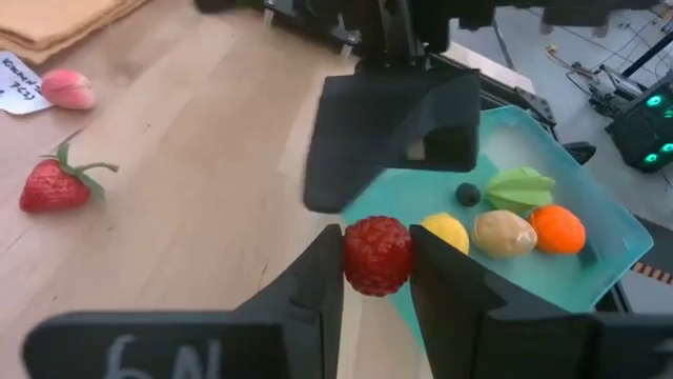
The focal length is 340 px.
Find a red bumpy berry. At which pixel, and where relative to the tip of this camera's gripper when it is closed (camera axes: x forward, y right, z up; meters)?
[375, 254], offset (-0.015, 0.001, 0.000)

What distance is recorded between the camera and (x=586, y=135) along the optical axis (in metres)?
2.517

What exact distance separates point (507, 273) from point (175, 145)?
31.6 centimetres

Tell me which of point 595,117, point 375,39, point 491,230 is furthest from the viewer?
point 595,117

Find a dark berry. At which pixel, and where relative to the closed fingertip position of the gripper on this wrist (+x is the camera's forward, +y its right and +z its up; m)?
[467,194], offset (0.228, 0.120, 0.010)

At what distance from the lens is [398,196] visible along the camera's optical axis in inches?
12.74

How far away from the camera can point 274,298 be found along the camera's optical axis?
0.061m

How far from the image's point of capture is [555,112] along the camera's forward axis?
2594 mm

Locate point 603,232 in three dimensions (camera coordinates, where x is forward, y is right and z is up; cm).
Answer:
(34.2, 27.0, -4.6)

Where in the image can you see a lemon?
(447, 232)

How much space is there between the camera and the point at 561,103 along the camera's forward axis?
272.0 centimetres

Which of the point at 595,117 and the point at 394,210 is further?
the point at 595,117

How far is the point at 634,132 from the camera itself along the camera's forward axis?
98.57 inches

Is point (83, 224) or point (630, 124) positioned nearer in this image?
point (83, 224)

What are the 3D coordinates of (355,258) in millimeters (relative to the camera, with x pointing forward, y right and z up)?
(96, 6, -20)

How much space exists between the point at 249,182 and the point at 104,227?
4.08 inches

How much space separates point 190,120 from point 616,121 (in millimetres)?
3355

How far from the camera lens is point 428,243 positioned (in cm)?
8.7

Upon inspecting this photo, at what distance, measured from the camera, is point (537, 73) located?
9.632ft

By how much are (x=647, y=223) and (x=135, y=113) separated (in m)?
2.727
